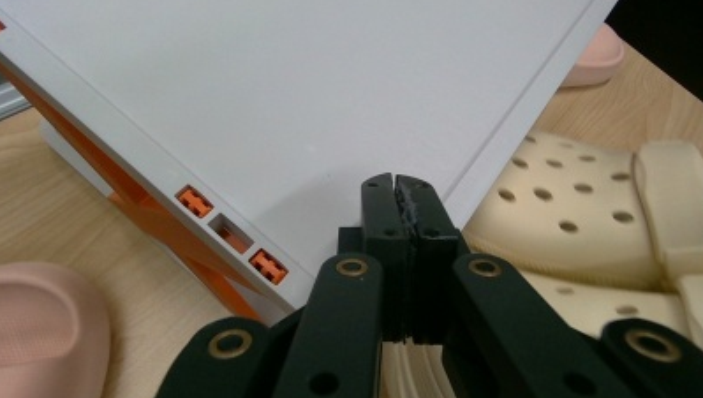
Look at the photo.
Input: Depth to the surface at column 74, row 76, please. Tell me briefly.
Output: 10.9 cm or so.
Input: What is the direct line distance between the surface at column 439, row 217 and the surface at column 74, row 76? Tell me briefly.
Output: ~10.8 cm
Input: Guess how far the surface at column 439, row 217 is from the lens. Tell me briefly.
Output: Depth: 8.4 cm.
